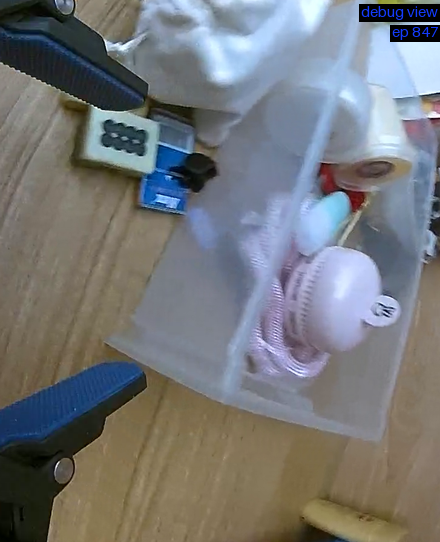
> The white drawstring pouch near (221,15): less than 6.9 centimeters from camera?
no
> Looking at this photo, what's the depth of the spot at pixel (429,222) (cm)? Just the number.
30.8
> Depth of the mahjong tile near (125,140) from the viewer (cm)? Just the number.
14.7
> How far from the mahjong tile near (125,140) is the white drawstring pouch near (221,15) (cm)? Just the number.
6.5
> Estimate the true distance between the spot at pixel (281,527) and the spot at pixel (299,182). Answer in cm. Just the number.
31.2
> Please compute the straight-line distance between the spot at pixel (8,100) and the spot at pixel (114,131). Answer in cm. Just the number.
4.9
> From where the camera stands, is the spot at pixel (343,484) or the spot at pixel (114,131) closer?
spot at pixel (114,131)
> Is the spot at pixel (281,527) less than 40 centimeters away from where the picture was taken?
yes
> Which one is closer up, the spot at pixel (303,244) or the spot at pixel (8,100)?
spot at pixel (8,100)
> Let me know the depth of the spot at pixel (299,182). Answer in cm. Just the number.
13.7
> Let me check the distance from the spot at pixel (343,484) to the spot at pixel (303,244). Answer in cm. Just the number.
29.0
